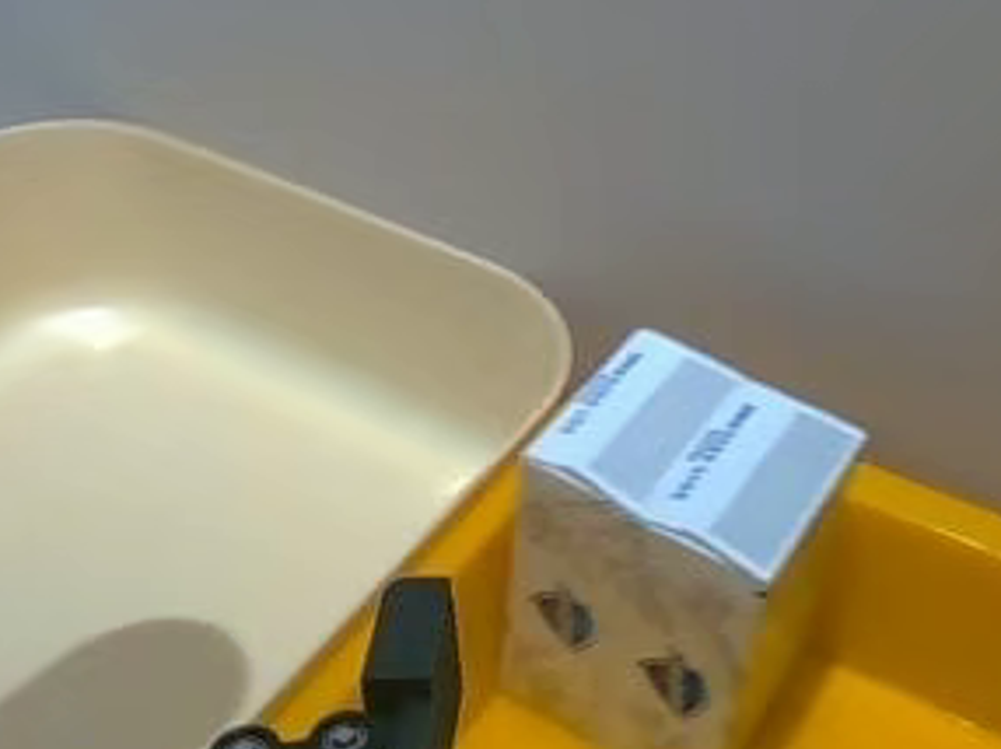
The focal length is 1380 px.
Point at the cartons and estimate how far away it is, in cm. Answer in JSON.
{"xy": [684, 558], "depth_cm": 32.1}
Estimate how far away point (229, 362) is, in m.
0.51
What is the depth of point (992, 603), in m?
0.38
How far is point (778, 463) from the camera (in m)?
0.34
